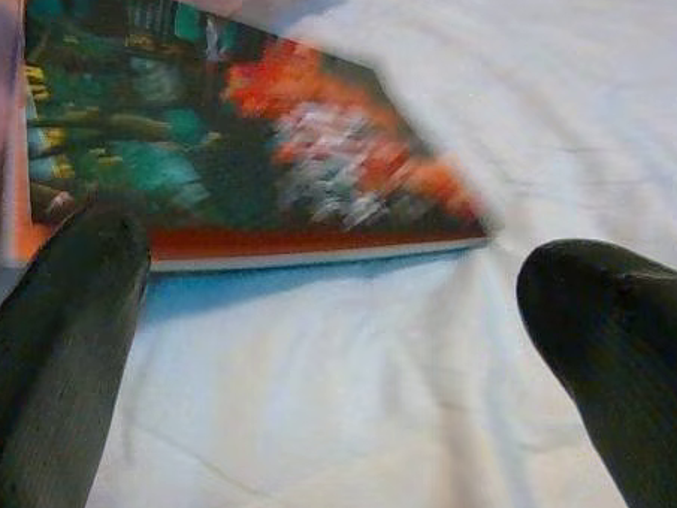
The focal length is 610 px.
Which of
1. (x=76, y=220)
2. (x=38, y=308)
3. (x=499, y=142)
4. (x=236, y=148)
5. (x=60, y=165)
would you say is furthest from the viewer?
(x=499, y=142)

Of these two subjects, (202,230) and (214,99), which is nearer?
(202,230)

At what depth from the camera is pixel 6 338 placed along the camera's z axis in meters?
0.063

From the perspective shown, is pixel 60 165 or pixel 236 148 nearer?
pixel 60 165

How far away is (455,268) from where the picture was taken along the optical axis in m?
0.269

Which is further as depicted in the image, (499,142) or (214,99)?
(499,142)

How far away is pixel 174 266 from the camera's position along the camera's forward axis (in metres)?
0.216

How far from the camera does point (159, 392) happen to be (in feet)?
0.743

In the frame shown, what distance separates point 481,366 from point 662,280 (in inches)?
6.33

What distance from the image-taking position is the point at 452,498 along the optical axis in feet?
0.675

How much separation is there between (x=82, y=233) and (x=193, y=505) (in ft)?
0.486

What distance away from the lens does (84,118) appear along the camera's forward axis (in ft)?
0.751

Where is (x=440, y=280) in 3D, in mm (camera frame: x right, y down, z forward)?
(43, 11, 264)

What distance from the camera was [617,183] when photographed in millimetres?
312

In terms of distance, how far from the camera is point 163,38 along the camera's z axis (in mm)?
282

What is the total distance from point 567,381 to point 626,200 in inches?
9.22

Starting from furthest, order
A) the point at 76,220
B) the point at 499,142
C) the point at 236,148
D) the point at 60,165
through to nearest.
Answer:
the point at 499,142, the point at 236,148, the point at 60,165, the point at 76,220

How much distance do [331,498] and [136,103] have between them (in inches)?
6.72

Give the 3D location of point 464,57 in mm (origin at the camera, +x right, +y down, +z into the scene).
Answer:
(83, -131, 402)

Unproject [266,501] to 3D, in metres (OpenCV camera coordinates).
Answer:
(-0.024, 0.081, 0.204)

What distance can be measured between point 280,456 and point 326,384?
31mm

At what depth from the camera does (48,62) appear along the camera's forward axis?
0.236 meters

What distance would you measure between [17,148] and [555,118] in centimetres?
28.3
